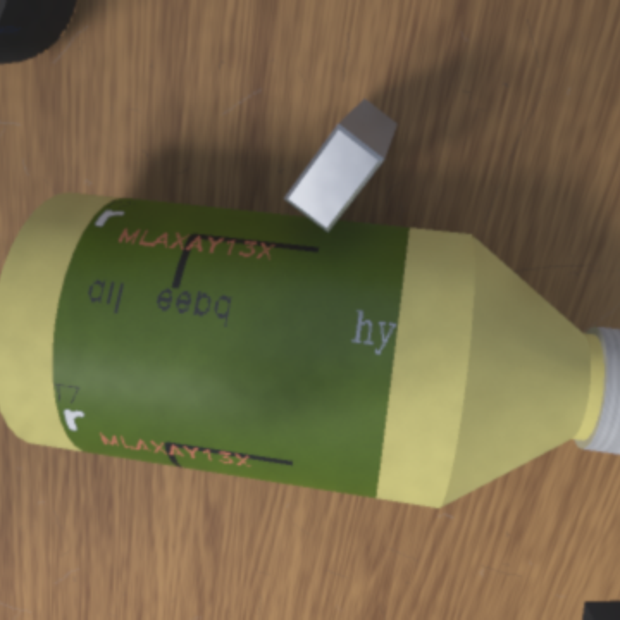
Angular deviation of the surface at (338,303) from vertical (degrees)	45
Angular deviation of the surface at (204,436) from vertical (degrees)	76
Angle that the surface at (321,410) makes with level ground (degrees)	6
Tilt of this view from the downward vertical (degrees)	24
